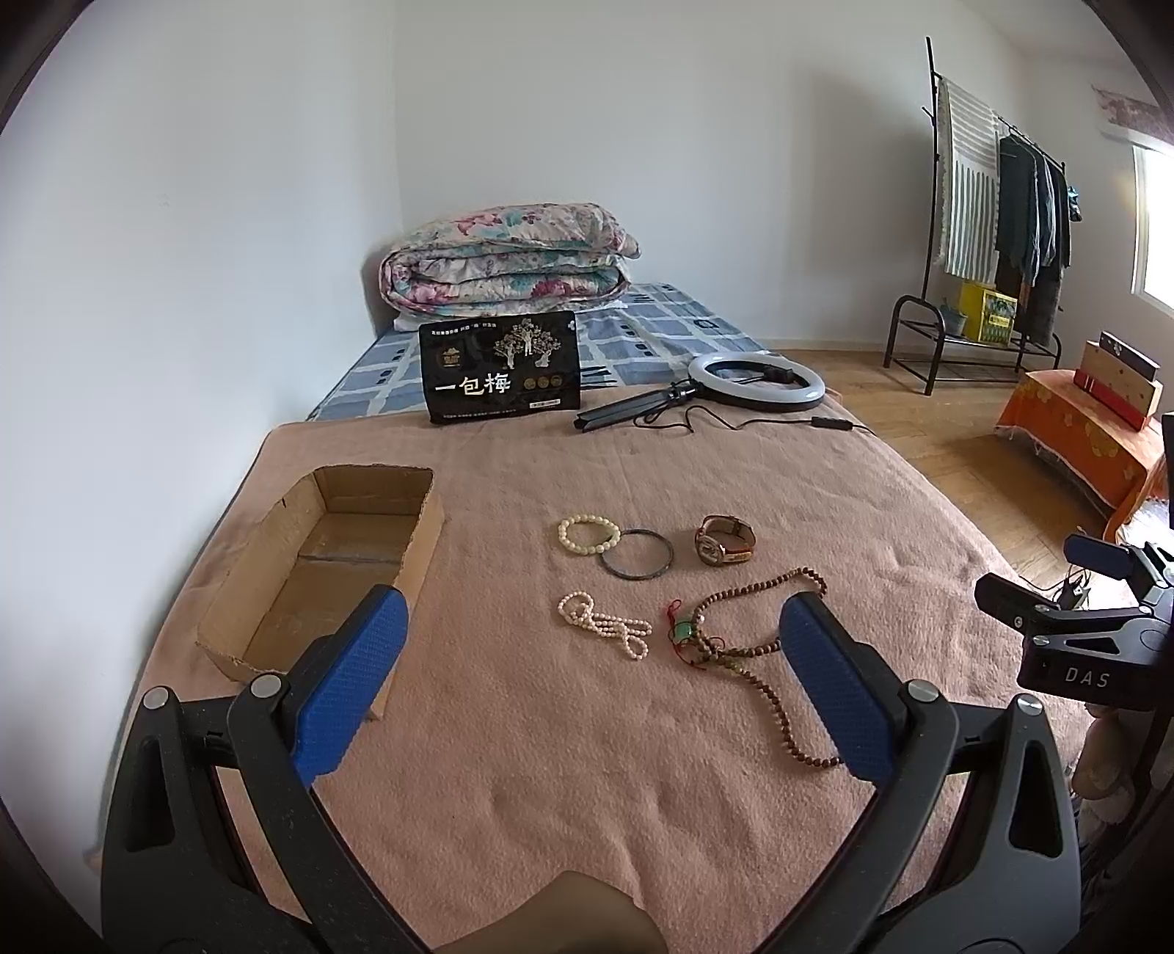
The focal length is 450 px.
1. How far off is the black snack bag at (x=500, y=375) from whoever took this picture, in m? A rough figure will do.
0.66 m
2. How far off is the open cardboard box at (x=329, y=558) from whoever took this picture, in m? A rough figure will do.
0.41 m
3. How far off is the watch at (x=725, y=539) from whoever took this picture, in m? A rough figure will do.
0.44 m
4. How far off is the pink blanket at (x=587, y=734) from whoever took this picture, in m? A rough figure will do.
0.28 m
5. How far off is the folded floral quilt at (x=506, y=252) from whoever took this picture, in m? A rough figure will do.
1.16 m
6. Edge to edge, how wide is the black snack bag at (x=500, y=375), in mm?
153 mm
